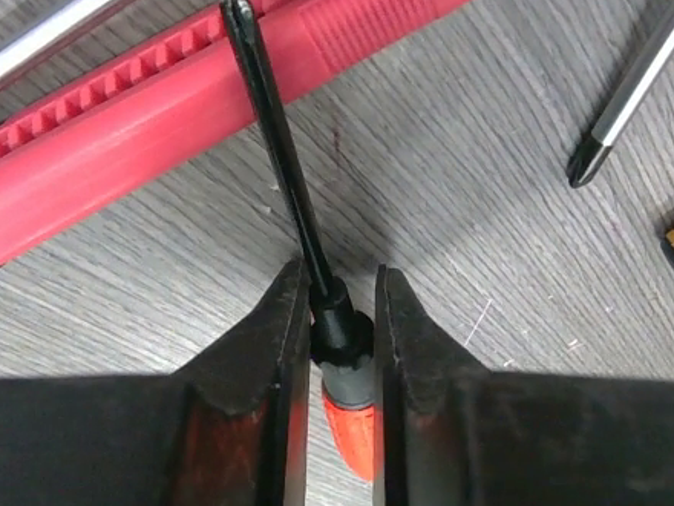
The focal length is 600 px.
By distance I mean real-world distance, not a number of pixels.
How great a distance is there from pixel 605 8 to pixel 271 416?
0.100 m

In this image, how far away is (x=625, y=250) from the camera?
166 mm

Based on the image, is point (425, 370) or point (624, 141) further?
point (624, 141)

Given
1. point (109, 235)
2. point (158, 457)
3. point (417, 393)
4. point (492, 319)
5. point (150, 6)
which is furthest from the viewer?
point (492, 319)

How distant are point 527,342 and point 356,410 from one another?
69 millimetres

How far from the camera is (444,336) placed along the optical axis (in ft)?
0.324

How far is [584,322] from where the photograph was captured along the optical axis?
7.35 inches

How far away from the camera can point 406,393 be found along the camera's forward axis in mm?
73

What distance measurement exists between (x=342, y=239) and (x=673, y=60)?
83 mm

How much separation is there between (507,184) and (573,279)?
1.85 inches

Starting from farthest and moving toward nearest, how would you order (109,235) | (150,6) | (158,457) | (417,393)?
(109,235)
(150,6)
(417,393)
(158,457)

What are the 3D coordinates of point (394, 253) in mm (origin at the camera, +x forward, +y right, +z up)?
(151, 14, 0)

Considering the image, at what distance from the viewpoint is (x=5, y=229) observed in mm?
96

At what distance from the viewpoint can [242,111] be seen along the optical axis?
3.57 inches

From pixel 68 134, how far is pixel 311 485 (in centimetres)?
17.8

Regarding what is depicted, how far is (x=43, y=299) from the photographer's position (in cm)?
14.2

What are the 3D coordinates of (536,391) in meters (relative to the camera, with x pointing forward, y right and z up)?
(0.036, 0.012, -0.008)

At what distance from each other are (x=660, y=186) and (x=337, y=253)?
84mm

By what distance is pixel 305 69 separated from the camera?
3.42 inches

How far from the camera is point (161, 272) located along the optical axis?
14.2 cm

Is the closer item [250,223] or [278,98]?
[278,98]

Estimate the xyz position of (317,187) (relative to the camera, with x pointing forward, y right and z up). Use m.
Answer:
(0.132, -0.004, 0.014)

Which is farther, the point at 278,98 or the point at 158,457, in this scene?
the point at 278,98
